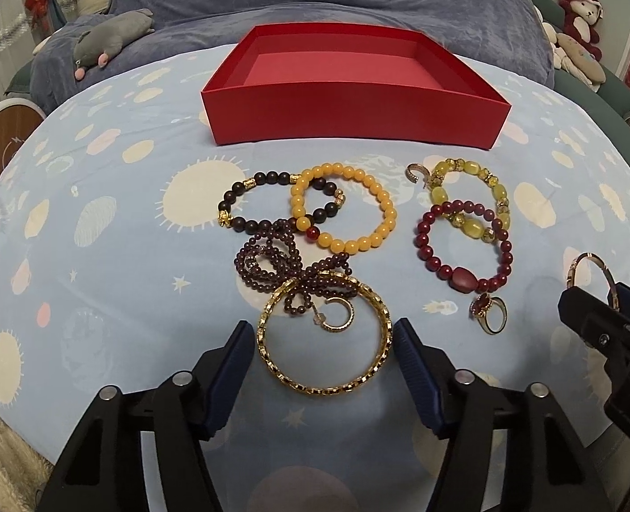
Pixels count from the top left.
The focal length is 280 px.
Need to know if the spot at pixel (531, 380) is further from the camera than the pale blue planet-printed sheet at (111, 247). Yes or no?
no
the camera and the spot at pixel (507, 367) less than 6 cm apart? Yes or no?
no
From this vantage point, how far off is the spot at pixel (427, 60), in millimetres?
281 mm
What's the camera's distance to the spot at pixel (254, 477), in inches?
3.4 in
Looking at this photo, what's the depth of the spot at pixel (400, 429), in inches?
3.9 in
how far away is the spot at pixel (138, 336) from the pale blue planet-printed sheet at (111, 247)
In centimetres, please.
7.1 cm
